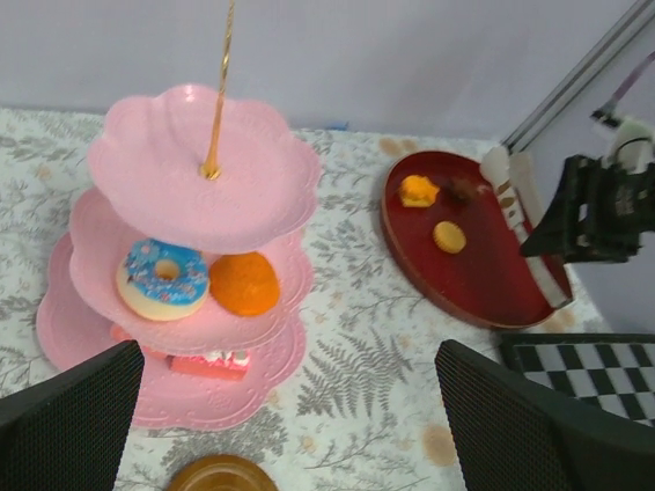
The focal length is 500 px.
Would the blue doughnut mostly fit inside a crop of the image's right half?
no
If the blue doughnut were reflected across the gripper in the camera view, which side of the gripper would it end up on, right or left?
right
